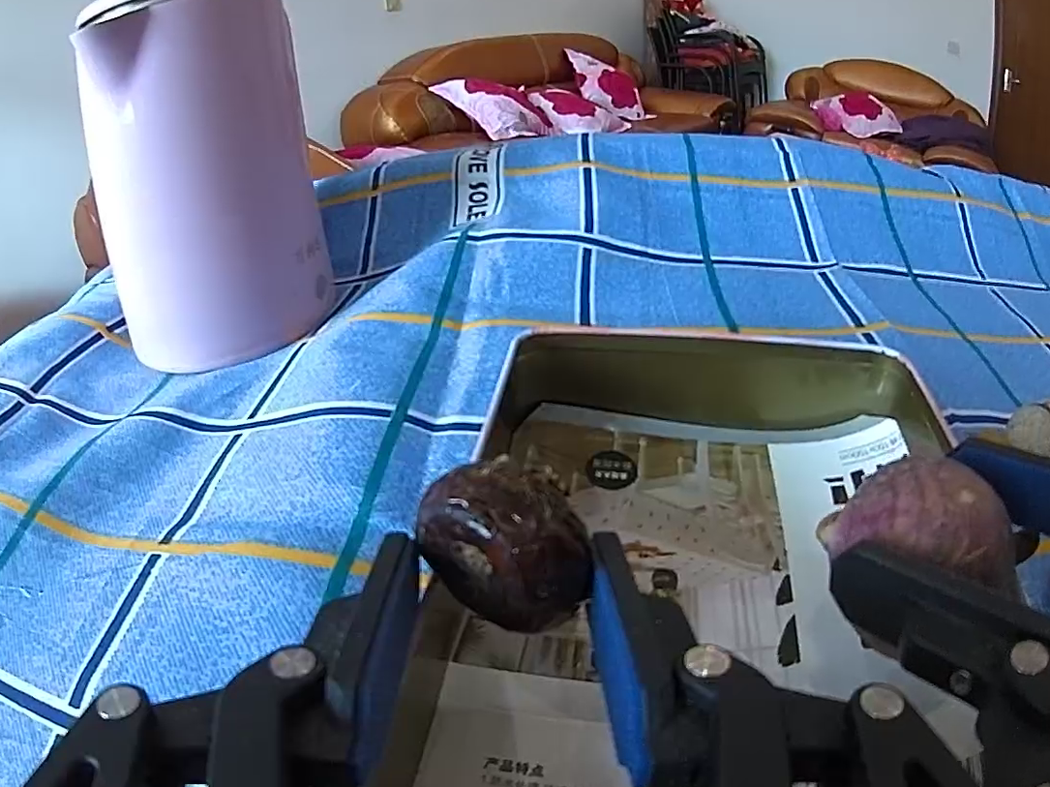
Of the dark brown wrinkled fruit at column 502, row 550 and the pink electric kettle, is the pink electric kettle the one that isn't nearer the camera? yes
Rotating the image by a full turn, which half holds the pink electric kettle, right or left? left
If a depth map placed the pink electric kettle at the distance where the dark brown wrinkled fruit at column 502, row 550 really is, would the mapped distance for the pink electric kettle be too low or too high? too low
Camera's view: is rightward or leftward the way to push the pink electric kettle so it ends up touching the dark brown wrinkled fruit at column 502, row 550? rightward
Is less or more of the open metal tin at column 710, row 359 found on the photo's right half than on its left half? more
